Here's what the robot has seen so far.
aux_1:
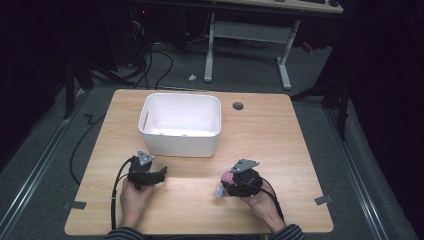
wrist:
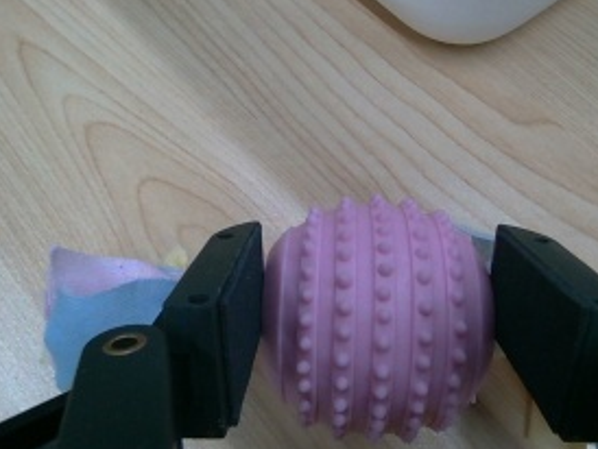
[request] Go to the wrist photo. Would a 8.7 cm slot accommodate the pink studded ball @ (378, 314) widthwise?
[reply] Yep.
